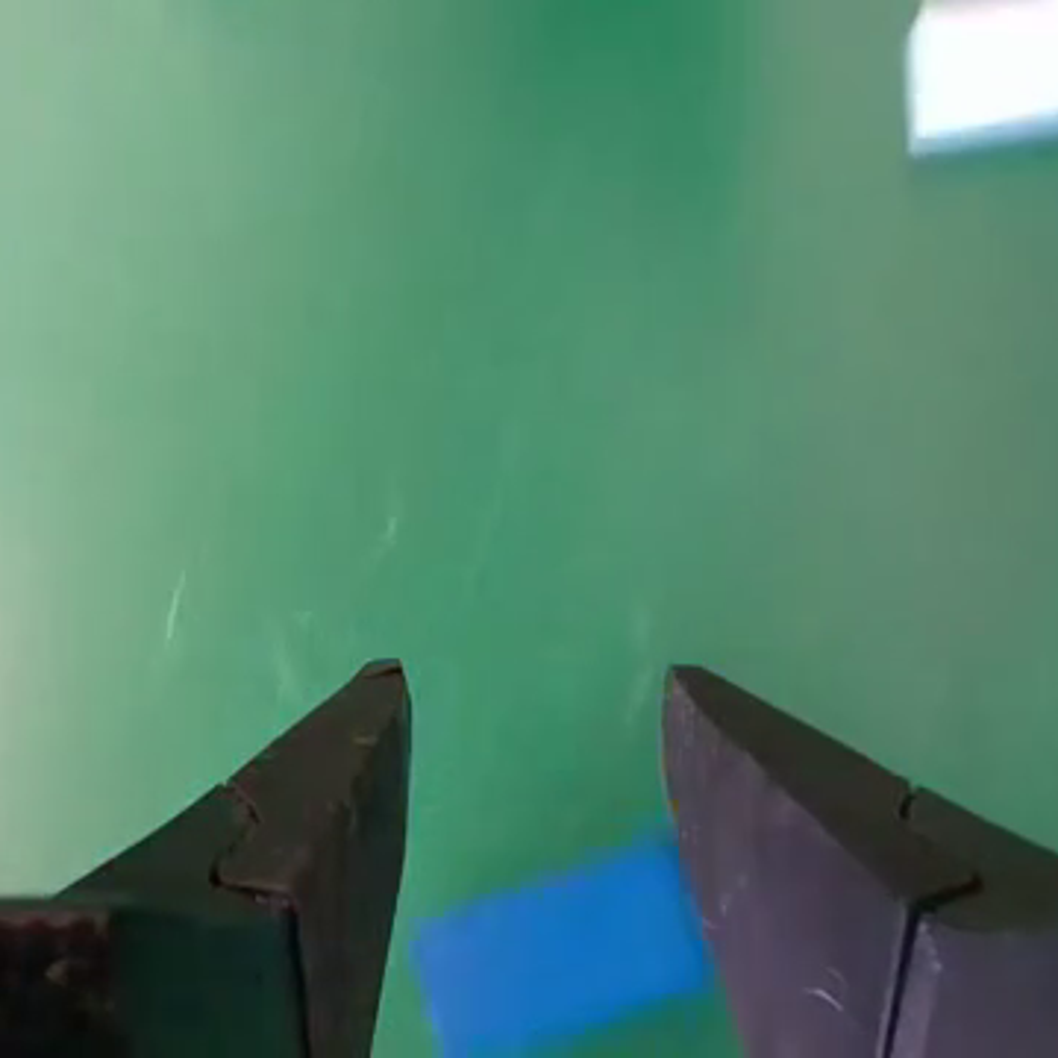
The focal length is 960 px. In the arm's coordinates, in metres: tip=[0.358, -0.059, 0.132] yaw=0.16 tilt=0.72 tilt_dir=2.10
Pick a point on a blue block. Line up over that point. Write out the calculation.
Blue block: at (565, 941)
Where the gripper would land: (657, 773)
Error right in the picture ~ -0.018 m
Error up in the picture ~ -0.035 m
Picture right, in the arm's axes = (cos(yaw), sin(yaw)) = (cos(0.16), sin(0.16)) = (0.987, 0.159)
Picture up, in the arm's axes = (-sin(yaw), cos(yaw)) = (-0.159, 0.987)
Move = error right * picture right + error up * picture up = -0.018 * (0.987, 0.159) + (-0.035) * (-0.159, 0.987) = (-0.012, -0.037) m
New position = tip + move = (0.358, -0.059) + (-0.012, -0.037) = (0.346, -0.096) m
Distance to move = sqrt((-0.012)**2 + (-0.037)**2) = 0.039 m
Lined up already (within 0.02 m)? 0.039 >= 0.02, so no
